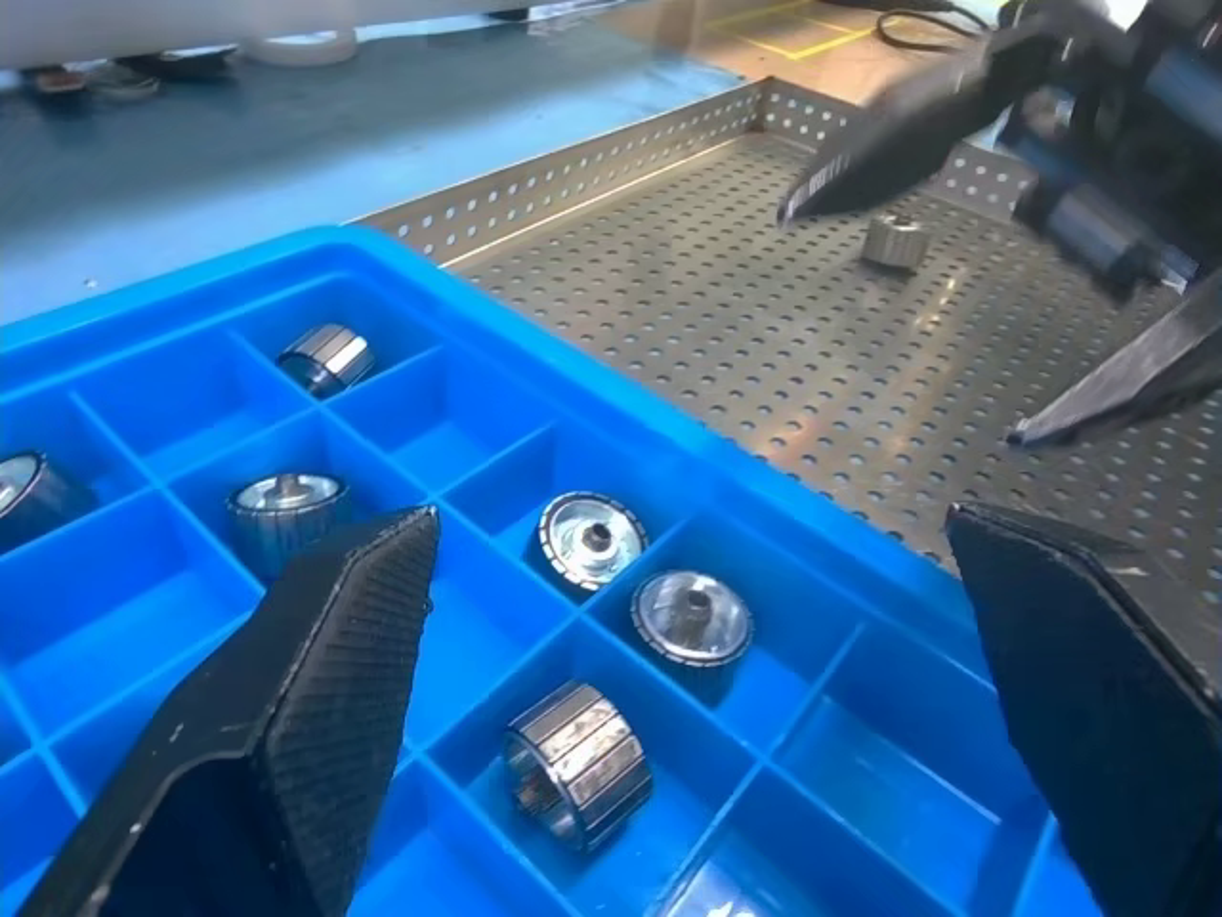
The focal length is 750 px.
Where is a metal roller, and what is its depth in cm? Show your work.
Position in the image: (575, 755)
Opposite edges: (523, 712), (627, 816)
Size in the image = √((627 − 523)² + (816 − 712)²) = 147 px
Physical size ≈ 3.4 cm
Depth = focal length × physical size / size in the image = 750 × 3.4 / 147 = 17.3 cm
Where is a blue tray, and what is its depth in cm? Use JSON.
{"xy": [854, 784], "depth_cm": 19.5}
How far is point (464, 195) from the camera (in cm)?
37.6
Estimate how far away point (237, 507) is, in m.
0.216
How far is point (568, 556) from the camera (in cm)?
21.8
